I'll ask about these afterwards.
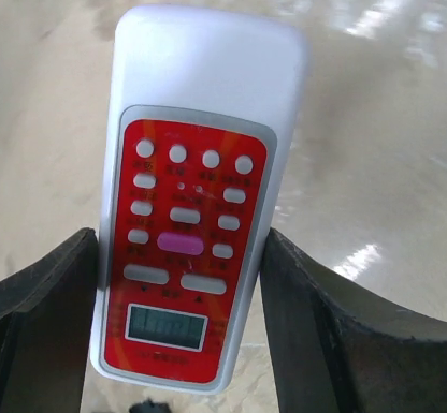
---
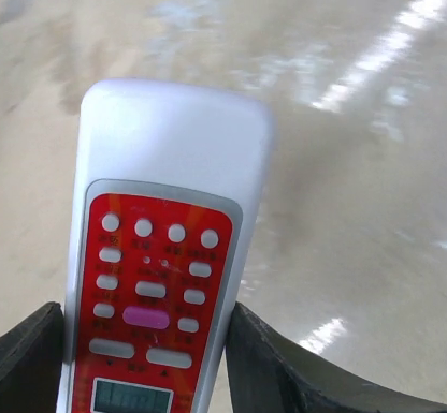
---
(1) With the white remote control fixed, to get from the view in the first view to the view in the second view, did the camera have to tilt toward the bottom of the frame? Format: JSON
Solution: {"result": "no"}
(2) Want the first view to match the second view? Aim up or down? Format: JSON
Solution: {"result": "up"}
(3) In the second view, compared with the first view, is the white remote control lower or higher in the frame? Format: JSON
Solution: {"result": "lower"}
